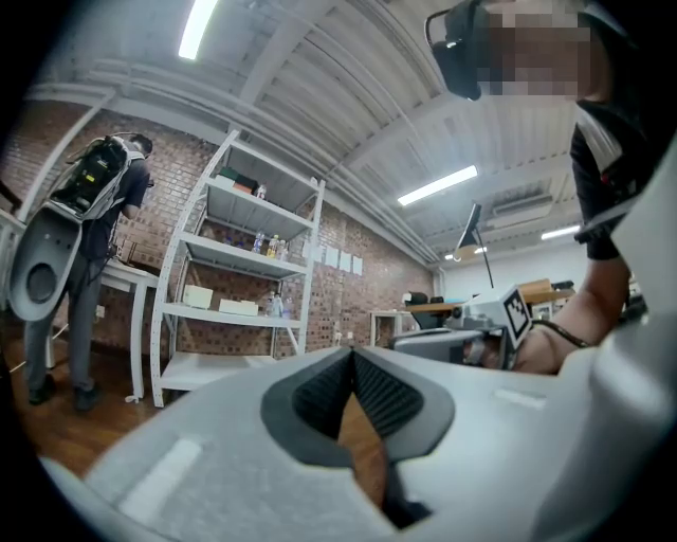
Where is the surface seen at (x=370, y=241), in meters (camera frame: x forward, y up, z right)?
(2.791, 0.480, 0.533)

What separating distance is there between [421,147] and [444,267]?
3.941m

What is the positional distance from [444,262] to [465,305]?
5.024m

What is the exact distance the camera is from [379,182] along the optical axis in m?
2.446

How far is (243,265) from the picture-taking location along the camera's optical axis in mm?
1246

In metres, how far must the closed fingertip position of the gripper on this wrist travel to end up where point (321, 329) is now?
1.883

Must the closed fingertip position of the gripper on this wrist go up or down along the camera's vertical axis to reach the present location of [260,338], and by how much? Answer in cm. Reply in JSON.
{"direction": "down", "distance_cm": 61.2}

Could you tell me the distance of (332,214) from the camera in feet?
7.506

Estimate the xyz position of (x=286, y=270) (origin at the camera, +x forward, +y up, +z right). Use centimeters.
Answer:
(123.6, -1.4, -43.7)

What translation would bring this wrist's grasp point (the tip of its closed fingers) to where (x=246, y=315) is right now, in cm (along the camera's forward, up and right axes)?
(82.2, -25.5, -61.9)

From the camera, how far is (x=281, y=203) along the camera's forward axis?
5.401 ft

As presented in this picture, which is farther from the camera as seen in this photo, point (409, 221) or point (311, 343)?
point (409, 221)

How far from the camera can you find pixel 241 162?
109.7 cm

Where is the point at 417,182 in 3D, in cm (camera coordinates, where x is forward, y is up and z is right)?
(233.7, 144.5, 128.0)

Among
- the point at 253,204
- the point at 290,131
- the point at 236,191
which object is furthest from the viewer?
the point at 290,131

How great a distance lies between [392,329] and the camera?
109.58 inches

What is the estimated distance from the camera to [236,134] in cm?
90.2

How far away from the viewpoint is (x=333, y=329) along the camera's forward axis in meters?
1.973

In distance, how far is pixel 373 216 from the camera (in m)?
2.960

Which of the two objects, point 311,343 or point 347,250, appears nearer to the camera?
point 311,343

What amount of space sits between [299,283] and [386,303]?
1.745 m

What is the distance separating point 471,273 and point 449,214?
2.345 metres

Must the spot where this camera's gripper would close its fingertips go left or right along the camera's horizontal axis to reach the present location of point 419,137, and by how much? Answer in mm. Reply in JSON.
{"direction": "right", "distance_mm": 889}

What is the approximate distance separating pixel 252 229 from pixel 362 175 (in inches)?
72.70

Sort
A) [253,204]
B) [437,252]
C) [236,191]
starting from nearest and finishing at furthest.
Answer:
[236,191] < [253,204] < [437,252]

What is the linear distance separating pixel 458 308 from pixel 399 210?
320.7 centimetres

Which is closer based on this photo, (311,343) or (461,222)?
(311,343)
